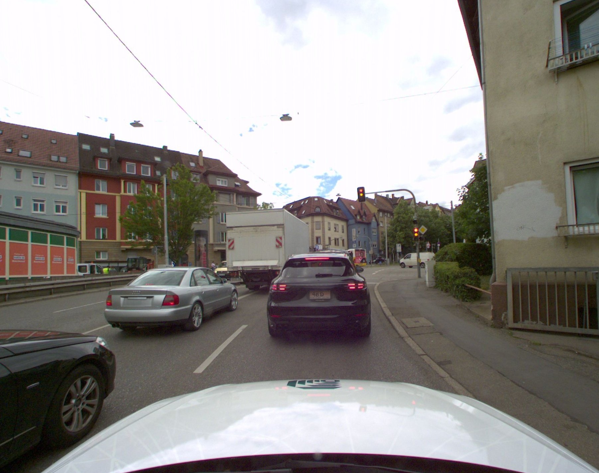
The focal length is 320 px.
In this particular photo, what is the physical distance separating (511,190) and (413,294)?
18.1 ft

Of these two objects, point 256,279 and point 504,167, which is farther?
point 256,279

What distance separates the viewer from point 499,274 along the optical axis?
617 cm

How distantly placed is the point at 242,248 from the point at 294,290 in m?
8.40

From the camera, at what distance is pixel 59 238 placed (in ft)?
59.6

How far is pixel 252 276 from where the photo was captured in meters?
13.7

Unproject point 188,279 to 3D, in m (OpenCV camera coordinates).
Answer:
(-2.44, 0.95, 7.15)

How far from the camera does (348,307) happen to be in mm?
5514

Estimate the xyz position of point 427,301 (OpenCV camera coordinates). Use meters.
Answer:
(3.72, 1.86, 9.15)

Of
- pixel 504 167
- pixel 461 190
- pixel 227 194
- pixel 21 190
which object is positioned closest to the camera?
pixel 504 167

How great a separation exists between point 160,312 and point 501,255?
6693 millimetres

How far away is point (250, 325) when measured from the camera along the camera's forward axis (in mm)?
7376

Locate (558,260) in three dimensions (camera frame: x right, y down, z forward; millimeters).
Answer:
(4651, 426, 5641)

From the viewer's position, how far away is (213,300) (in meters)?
7.87

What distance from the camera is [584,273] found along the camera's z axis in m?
5.34

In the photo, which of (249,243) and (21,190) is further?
(21,190)

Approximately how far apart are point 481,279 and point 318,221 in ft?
200

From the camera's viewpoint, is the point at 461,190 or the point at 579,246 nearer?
the point at 579,246

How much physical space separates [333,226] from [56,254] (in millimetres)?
59352

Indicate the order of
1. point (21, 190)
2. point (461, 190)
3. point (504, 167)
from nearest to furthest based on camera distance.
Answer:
point (504, 167) → point (461, 190) → point (21, 190)

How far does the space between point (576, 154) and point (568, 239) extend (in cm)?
147

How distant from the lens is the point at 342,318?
5524mm

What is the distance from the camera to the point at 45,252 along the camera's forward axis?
17.0m
